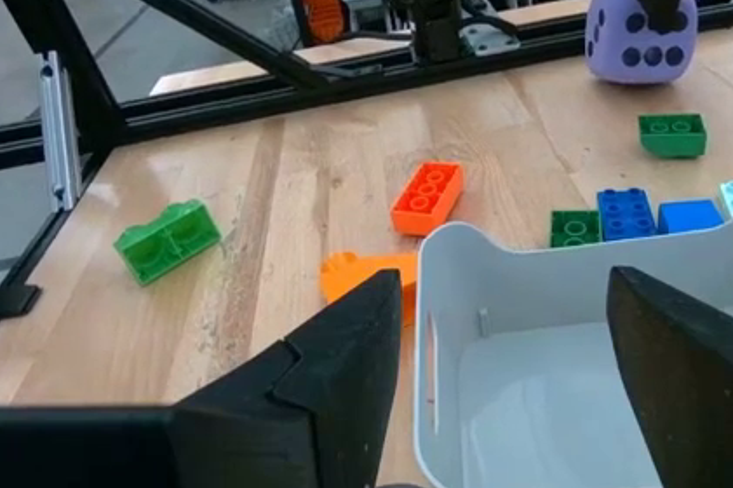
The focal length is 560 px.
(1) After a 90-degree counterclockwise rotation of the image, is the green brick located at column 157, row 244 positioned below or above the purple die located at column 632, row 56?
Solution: below
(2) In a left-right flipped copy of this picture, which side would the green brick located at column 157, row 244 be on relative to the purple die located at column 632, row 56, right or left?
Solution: right
